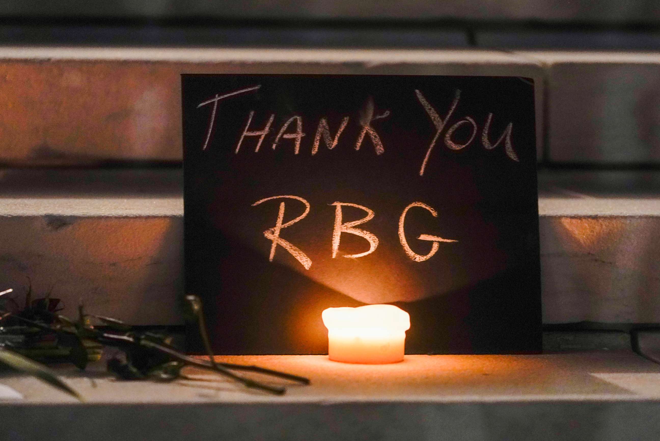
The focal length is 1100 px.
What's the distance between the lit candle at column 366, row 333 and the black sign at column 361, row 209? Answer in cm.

roughly 13.9 cm

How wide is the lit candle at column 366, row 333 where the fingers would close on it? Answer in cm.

roughly 7.5 cm

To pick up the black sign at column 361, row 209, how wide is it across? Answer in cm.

roughly 36.2 cm

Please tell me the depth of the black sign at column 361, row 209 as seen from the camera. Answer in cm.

roughly 112.8 cm

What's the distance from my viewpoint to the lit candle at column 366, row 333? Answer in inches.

roughly 41.7 in

